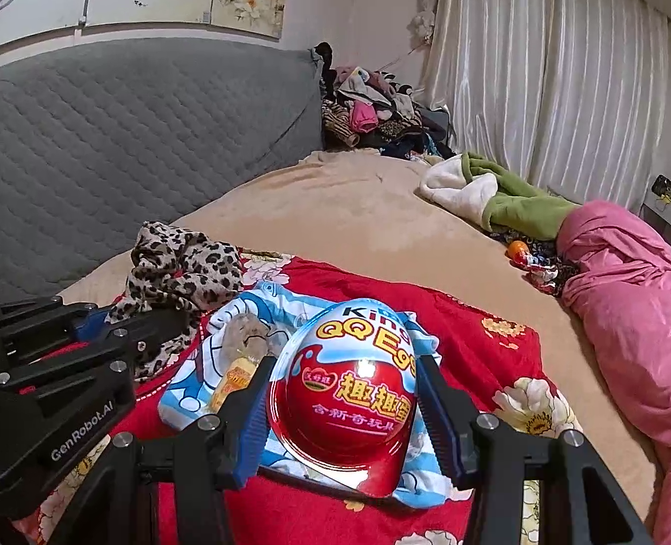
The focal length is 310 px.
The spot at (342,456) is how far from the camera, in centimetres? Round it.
It's 8cm away.
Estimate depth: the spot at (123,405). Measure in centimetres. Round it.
9cm from the camera.
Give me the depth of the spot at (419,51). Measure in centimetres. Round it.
196cm from the camera.
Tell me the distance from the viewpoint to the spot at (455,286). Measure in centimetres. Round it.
61cm from the camera.
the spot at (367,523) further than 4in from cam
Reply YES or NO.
YES.
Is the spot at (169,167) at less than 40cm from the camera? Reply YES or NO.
NO.
